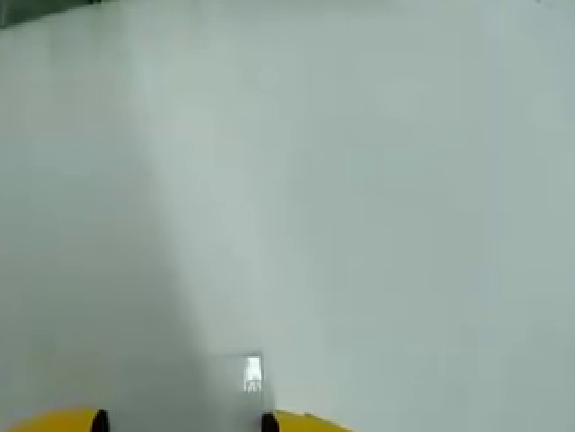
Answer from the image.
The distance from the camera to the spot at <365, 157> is 16cm.
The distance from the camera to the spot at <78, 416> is 8cm.
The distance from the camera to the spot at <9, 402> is 9cm.
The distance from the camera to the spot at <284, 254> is 14cm.
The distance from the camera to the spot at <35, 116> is 13cm.
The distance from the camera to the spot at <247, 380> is 12cm.
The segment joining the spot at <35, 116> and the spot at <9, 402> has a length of 12cm.
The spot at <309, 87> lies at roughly 17cm from the camera.
